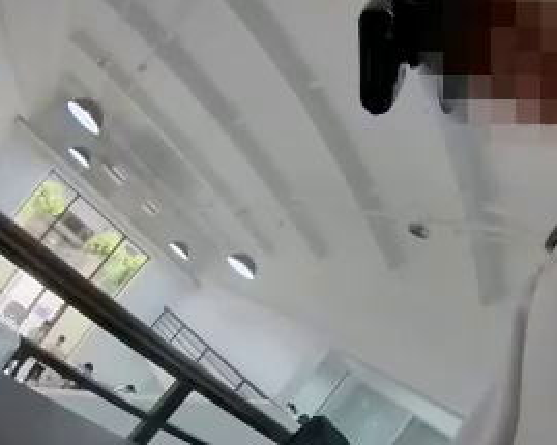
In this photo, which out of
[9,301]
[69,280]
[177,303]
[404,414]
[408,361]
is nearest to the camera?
[69,280]

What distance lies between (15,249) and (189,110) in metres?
4.331

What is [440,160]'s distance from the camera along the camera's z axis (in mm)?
2950

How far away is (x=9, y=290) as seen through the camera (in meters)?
4.988

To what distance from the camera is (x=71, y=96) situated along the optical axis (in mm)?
5178

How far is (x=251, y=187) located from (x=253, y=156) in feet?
2.426

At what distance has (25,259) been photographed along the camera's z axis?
57.9 cm

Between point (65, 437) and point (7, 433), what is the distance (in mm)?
144

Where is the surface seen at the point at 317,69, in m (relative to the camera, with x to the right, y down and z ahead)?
(0.402, -1.511, 3.184)

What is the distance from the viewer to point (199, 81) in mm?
4056

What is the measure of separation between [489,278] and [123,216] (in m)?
6.590

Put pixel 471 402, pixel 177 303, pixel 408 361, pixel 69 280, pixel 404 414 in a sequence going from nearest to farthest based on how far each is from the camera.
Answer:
pixel 69 280
pixel 471 402
pixel 408 361
pixel 404 414
pixel 177 303

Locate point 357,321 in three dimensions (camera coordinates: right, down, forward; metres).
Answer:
(1.154, 1.360, 4.319)

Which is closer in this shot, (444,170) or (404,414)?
(444,170)

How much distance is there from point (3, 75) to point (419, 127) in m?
5.584

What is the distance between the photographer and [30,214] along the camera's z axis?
529.0 cm

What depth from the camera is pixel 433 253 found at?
3.803 meters

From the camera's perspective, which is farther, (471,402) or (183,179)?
(183,179)

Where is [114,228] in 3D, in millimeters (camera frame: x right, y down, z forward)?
(-3522, -16, 6391)

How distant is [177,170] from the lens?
5787 millimetres

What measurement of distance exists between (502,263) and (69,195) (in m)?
7.230

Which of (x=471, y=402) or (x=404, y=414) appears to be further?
(x=404, y=414)

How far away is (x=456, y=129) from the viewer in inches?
98.23
